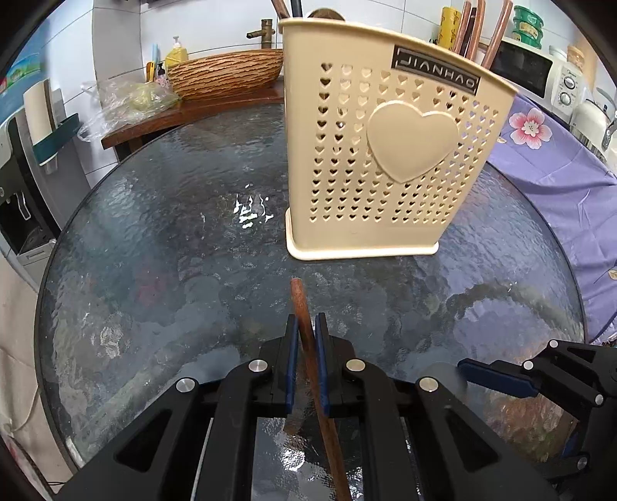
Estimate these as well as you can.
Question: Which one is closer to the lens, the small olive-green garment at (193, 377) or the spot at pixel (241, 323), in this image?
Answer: I can't tell, because I don't see any small olive-green garment.

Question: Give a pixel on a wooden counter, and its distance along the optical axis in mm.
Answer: (185, 116), 489 mm

